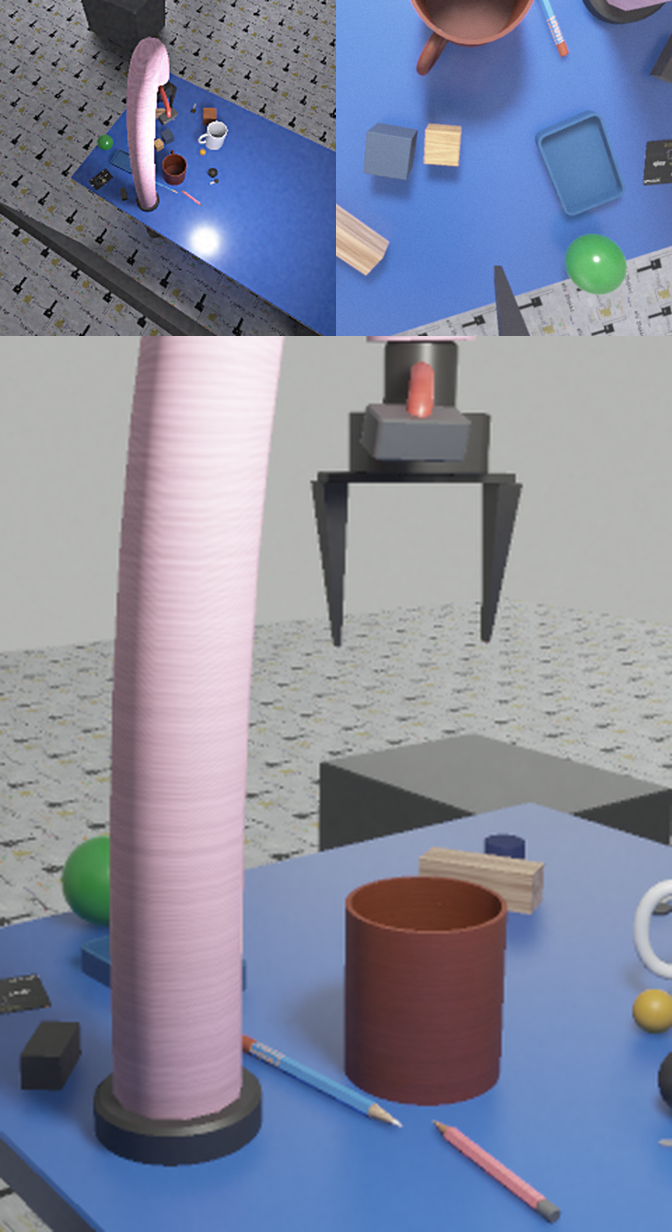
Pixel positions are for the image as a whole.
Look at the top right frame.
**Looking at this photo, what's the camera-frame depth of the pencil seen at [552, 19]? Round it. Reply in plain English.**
12 inches.

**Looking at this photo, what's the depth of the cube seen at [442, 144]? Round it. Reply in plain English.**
12 inches.

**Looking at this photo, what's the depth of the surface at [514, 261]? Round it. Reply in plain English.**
16 inches.

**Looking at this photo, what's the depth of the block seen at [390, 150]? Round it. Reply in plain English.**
12 inches.

